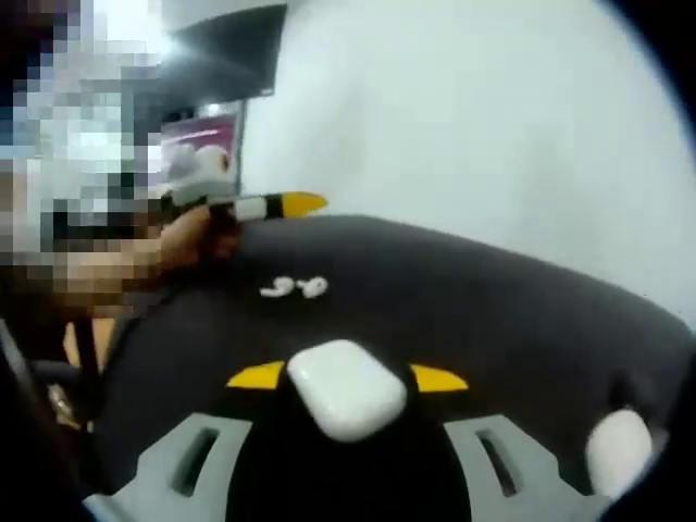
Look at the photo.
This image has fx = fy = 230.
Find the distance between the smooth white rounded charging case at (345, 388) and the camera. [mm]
88mm.

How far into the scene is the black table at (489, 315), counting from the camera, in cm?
17.8cm.

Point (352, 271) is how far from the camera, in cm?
27.9cm.

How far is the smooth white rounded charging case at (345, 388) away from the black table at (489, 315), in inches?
6.3in.

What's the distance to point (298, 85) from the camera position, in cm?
102.2cm.

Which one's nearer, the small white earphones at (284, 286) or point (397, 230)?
The small white earphones at (284, 286).

